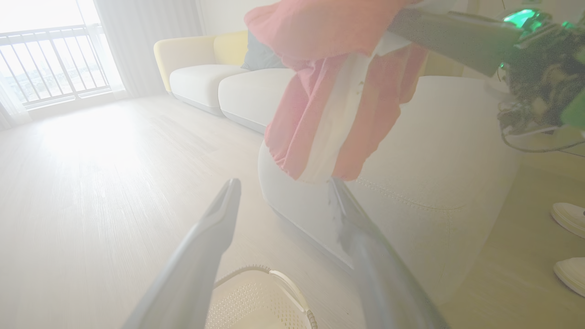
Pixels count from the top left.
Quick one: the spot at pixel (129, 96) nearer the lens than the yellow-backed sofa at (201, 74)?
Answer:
Nope
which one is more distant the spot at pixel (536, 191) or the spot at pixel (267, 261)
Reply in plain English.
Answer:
The spot at pixel (536, 191) is further away.
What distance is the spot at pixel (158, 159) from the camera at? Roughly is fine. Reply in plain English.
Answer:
It's 1.3 metres away.
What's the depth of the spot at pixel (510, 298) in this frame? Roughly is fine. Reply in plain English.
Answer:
The camera is 0.5 metres from the spot at pixel (510, 298).
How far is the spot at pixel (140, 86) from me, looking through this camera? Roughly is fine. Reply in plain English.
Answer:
2.9 metres, roughly.
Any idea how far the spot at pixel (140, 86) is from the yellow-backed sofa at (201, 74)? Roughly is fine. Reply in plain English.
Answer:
approx 1.6 metres
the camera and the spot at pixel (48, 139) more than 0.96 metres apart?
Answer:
Yep
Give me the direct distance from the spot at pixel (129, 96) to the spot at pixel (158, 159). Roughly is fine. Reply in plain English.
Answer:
About 2.2 metres apart.
